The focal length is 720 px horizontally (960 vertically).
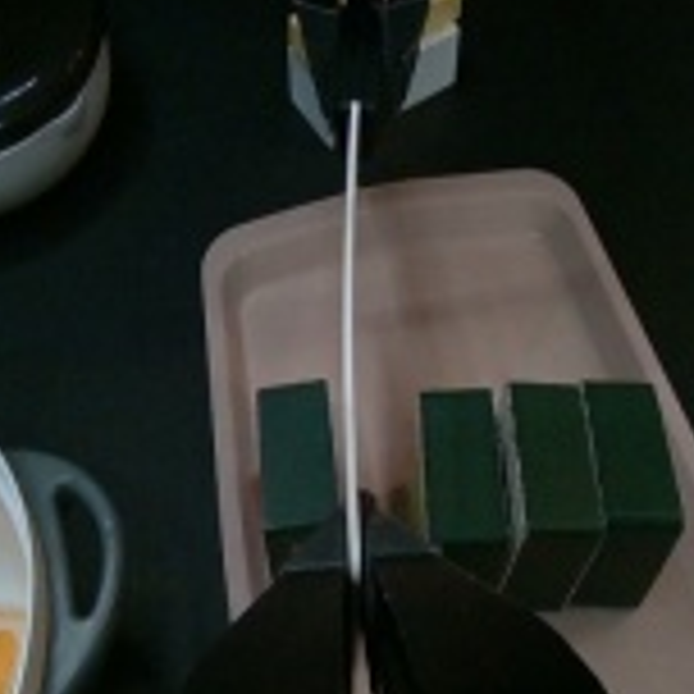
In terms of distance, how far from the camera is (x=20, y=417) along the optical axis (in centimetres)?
27.1

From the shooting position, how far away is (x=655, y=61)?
1.236ft

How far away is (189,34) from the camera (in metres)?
0.398

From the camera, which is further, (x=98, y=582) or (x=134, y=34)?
(x=134, y=34)

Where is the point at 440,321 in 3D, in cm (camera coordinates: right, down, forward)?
(3.7, -0.7, 28.9)

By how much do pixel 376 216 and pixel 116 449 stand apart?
13.2cm

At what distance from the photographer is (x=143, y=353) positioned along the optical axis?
0.938ft

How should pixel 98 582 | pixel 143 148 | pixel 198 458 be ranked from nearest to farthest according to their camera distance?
pixel 98 582, pixel 198 458, pixel 143 148

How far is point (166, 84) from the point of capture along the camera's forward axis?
376 mm

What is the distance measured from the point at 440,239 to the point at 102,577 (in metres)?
0.187

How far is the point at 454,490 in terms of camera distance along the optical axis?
0.200 metres

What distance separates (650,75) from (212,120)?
221mm

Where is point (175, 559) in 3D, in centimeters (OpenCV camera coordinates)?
(-5.8, 5.4, 24.0)

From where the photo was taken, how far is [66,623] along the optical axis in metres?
0.166

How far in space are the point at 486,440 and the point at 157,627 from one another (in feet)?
0.375

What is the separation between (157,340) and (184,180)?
7.4 cm

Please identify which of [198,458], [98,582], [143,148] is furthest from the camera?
[143,148]

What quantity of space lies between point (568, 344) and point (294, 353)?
107 millimetres

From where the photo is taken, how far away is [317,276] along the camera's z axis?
0.996ft

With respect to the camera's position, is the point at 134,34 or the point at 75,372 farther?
the point at 134,34

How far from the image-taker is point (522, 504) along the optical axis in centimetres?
19.3

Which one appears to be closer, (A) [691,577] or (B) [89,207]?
(A) [691,577]

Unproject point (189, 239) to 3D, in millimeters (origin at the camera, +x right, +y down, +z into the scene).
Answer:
(-69, -35, 318)
